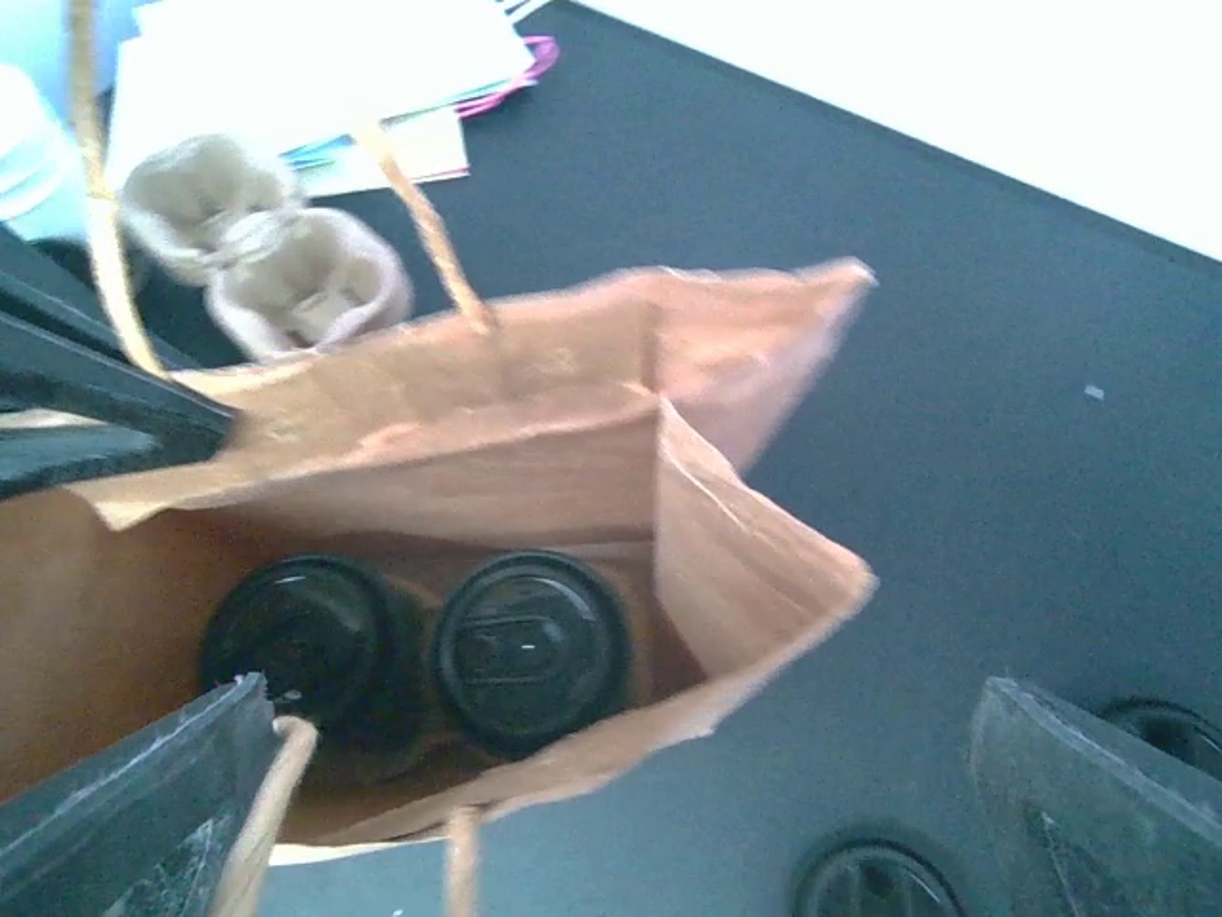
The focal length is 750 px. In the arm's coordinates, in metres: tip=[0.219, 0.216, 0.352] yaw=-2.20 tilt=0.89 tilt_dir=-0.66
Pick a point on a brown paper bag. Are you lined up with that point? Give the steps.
Brown paper bag: pixel (587, 421)
Going straight down, the gripper lands at: (596, 791)
Gap right in the picture: about -0.007 m
Gap up in the picture: about 0.091 m
Picture right, in the arm's axes = (cos(yaw), sin(yaw)) = (cos(-2.20), sin(-2.20)) = (-0.589, -0.808)
Picture up, in the arm's axes = (-sin(yaw), cos(yaw)) = (0.808, -0.589)
Move = gap right * picture right + gap up * picture up = -0.007 * (-0.589, -0.808) + 0.091 * (0.808, -0.589) = (0.078, -0.048) m
Goal = tip + move = (0.219, 0.216) + (0.078, -0.048) = (0.297, 0.168) m
Distance to move = sqrt(0.078^2 + (-0.048)^2) = 0.092 m
Lined up (within 0.02 m)? 0.092 >= 0.02, so no
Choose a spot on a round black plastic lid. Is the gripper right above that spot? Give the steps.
Round black plastic lid: pixel (531, 650)
Going straight down, the gripper lands at: (596, 791)
Gap right in the picture: about -0.029 m
Gap up in the picture: about 0.052 m
Picture right, in the arm's axes = (cos(yaw), sin(yaw)) = (cos(-2.20), sin(-2.20)) = (-0.589, -0.808)
Picture up, in the arm's axes = (-sin(yaw), cos(yaw)) = (0.808, -0.589)
Move = gap right * picture right + gap up * picture up = -0.029 * (-0.589, -0.808) + 0.052 * (0.808, -0.589) = (0.059, -0.007) m
Goal = tip + move = (0.219, 0.216) + (0.059, -0.007) = (0.278, 0.209) m
Distance to move = sqrt(0.059^2 + (-0.007)^2) = 0.059 m
Lined up (within 0.02 m)? 0.059 >= 0.02, so no
